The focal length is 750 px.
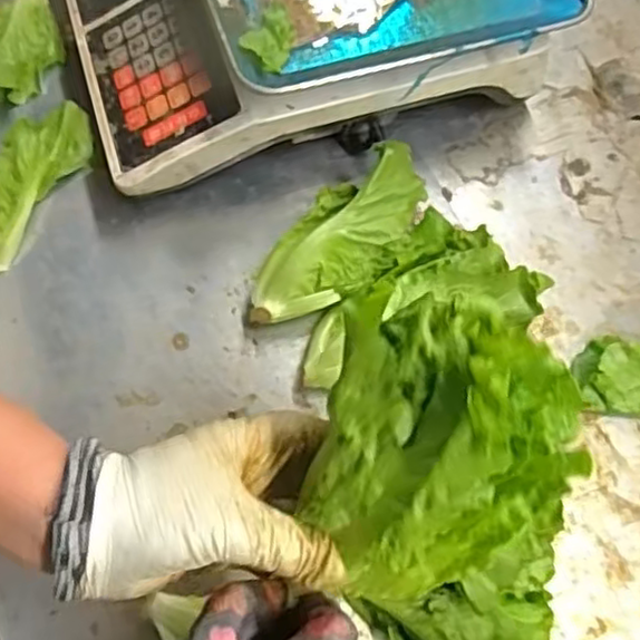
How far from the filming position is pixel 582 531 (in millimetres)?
485

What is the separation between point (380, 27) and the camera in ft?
1.519

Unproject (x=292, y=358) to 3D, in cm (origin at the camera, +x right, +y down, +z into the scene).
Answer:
(-1.9, 2.3, 49.9)

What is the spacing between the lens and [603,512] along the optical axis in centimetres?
49.1

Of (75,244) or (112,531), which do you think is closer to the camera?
(112,531)

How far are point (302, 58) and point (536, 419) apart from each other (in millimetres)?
258

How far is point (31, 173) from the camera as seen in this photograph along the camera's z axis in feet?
1.622

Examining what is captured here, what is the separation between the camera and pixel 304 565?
1.065ft

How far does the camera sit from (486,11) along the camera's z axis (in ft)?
1.564

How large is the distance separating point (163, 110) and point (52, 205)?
0.110m

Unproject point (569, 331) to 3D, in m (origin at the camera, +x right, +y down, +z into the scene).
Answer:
(0.165, 0.005, 0.525)

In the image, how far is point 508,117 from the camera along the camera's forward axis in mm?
563

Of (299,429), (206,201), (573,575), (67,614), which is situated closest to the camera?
(299,429)

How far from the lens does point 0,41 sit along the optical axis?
52.8 cm

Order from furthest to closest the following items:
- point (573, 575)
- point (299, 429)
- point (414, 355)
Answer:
point (573, 575), point (299, 429), point (414, 355)

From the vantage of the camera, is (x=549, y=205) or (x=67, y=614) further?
(x=549, y=205)

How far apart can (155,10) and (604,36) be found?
362 millimetres

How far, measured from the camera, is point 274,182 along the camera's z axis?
20.96 inches

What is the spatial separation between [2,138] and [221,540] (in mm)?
351

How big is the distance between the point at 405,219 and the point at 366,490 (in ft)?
0.775

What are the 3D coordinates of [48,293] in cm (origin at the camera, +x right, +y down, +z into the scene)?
(-18.4, -1.8, 49.2)

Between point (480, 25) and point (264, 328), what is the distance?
242 millimetres

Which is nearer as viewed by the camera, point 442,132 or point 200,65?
point 200,65
